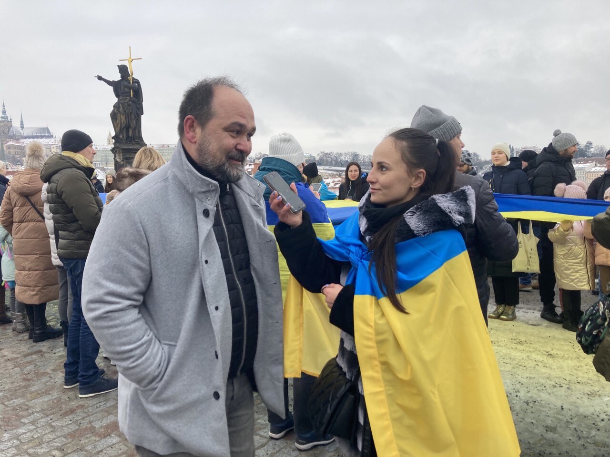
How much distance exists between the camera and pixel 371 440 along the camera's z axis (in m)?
1.84

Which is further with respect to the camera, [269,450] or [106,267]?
[269,450]

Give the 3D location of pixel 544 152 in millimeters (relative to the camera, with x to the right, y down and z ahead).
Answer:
(3561, -1137, 6805)

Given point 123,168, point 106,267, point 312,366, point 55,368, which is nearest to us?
point 106,267

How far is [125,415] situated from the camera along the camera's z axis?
1805 mm

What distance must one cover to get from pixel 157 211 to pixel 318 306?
4.82ft

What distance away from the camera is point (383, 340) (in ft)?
5.68

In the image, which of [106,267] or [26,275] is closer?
[106,267]

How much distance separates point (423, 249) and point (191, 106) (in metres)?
1.10

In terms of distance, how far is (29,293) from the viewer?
5.59 m

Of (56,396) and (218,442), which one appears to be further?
(56,396)

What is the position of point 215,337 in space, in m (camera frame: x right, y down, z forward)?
(-0.34, 0.42, 1.77)

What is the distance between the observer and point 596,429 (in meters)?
3.46

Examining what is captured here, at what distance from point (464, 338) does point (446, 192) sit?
635 millimetres

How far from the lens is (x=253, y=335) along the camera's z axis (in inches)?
80.8

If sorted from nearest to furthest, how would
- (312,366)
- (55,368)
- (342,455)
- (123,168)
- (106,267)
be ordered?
(106,267) < (312,366) < (342,455) < (123,168) < (55,368)

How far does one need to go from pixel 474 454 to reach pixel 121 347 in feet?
4.53

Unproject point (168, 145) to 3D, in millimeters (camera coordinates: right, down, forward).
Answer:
(-17534, -10656, 58969)

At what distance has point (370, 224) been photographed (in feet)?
6.55

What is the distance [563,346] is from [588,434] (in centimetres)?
202

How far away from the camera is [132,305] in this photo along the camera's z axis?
1692 mm

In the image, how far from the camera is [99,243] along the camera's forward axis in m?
1.68

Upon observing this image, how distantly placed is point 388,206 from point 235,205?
0.68 meters
